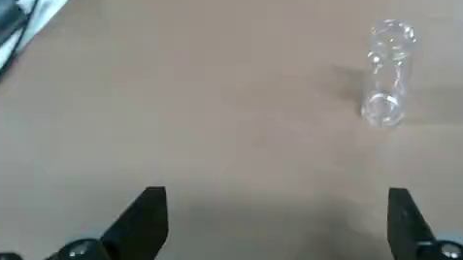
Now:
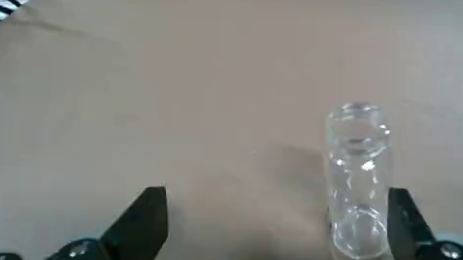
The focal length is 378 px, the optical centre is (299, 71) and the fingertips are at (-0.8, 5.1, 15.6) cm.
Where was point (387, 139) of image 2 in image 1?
[413, 47]
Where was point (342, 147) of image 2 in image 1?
[379, 49]
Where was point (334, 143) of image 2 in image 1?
[374, 45]
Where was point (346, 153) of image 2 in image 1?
[381, 53]
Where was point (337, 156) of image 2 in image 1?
[375, 54]
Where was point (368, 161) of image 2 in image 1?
[396, 61]
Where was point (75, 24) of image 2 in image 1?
out of view
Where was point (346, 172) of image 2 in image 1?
[379, 66]
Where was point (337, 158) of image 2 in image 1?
[374, 56]
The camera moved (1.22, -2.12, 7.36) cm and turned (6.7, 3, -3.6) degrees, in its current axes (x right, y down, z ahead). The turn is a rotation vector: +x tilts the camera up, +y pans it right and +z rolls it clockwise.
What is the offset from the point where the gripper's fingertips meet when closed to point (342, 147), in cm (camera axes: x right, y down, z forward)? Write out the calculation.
Same point in image 1: (379, 49)
Lens distortion: small
With the camera's turn undone = (379, 49) rotated by (-6.7, -3, 3.6) degrees = (358, 98)
Parallax in y = 98 - 147 = -49 px
Pixels from centre = 98 - 71 = 27 px
Depth = (focal length * move down - pixels from centre * move ahead) / parallax = (378 * (-2.12) - 27 * 7.36) / (-49) = (-801.36 - 198.72) / (-49) = -1000.08 / (-49) = 20.4 cm
Right of the camera = (x - centre x) * depth / focal length = (342 - 299) * 20.4 / 378 = 2.3 cm
Down from the camera = (y - centre y) * depth / focal length = (147 - 71) * 20.4 / 378 = 4.1 cm
From the fingertips = (right, down, depth) - fingertips = (2.3, 4.1, 20.4) - (-0.8, 5.1, 15.6) = (3.1, -1.0, 4.8) cm
Between the fingers? no
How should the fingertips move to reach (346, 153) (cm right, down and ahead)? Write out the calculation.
Same point in image 1: (381, 53)
Lens distortion: small
With the camera's turn undone = (381, 53) rotated by (-6.7, -3, 3.6) degrees = (360, 102)
Parallax in y = 102 - 153 = -51 px
Pixels from centre = 102 - 71 = 31 px
Depth = (focal length * move down - pixels from centre * move ahead) / parallax = (378 * (-2.12) - 31 * 7.36) / (-51) = (-801.36 - 228.16) / (-51) = -1029.52 / (-51) = 20.2 cm
Right of the camera = (x - centre x) * depth / focal length = (346 - 299) * 20.2 / 378 = 2.5 cm
Down from the camera = (y - centre y) * depth / focal length = (153 - 71) * 20.2 / 378 = 4.4 cm
From the fingertips = (right, down, depth) - fingertips = (2.5, 4.4, 20.2) - (-0.8, 5.1, 15.6) = (3.3, -0.7, 4.6) cm
Between the fingers? no
